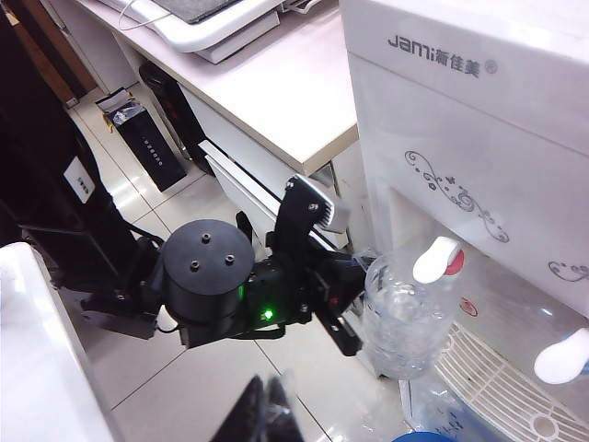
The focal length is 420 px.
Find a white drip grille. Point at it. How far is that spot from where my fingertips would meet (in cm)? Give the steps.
Where the fingertips would meet: at (260, 382), depth ≈ 9.6 cm
White drip grille: at (483, 379), depth ≈ 44.7 cm
Forward = object depth − fingertip depth = 44.7 − 9.6 = 35.1 cm
Right of the fingertips ≈ 20.4 cm
Down from the fingertips ≈ 13.3 cm
Total distance = √(forward² + right² + down²) = √(35.1² + 20.4² + 13.3²) = 42.7 cm
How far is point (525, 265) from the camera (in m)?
0.25
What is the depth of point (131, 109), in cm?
149.1
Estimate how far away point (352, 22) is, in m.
0.25
